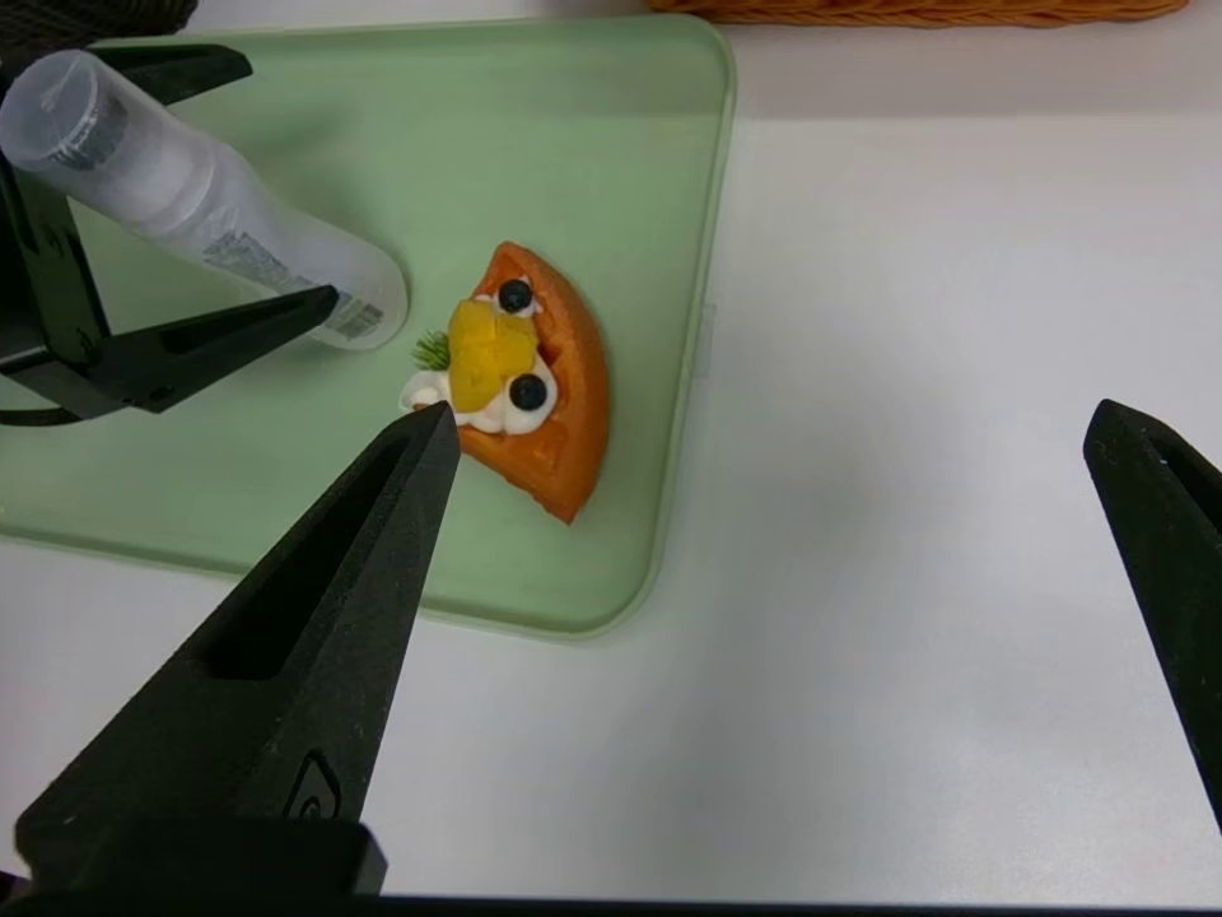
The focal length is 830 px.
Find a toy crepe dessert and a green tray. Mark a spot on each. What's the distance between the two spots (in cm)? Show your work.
Toy crepe dessert: at (513, 367), depth: about 29.4 cm
Green tray: at (462, 138), depth: about 38.6 cm
Gap in the image plane: about 12.7 cm
Depth gap = 38.6 - 29.4 = 9.2 cm
Distance = sqrt(gap in the image plane^2 + depth gap^2) = sqrt(12.7^2 + 9.2^2) = 15.7 cm
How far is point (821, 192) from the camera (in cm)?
34.0
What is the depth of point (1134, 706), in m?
0.273
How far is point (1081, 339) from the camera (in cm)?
30.3
